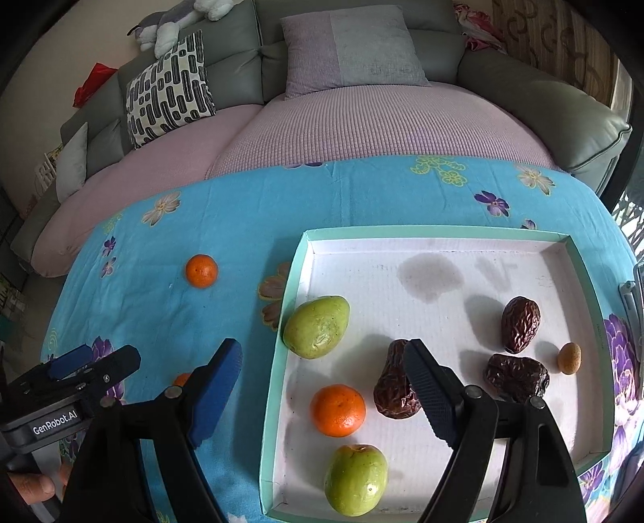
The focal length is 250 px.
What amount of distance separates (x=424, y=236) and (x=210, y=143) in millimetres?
565

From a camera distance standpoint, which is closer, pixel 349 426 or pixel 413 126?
pixel 349 426

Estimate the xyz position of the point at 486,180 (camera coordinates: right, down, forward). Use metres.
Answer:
(0.219, -0.127, 0.255)

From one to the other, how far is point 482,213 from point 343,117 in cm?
31.7

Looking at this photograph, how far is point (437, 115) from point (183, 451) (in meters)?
0.542

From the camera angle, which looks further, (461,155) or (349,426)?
(461,155)

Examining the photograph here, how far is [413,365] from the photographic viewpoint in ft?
0.323

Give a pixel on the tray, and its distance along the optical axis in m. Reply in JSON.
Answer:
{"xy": [282, 362], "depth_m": 0.163}

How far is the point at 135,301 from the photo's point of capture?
248 millimetres

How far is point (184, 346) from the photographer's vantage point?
205 millimetres

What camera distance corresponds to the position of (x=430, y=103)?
0.396 m

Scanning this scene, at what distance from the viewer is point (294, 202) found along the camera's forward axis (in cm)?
28.3

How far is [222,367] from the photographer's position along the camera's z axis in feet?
0.292

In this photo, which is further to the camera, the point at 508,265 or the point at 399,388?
the point at 508,265

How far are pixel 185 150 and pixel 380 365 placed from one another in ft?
2.105

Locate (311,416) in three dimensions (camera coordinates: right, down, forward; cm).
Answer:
(-0.6, 8.8, 13.8)

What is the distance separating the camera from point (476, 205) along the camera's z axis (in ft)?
0.769

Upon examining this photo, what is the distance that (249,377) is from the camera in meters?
0.181
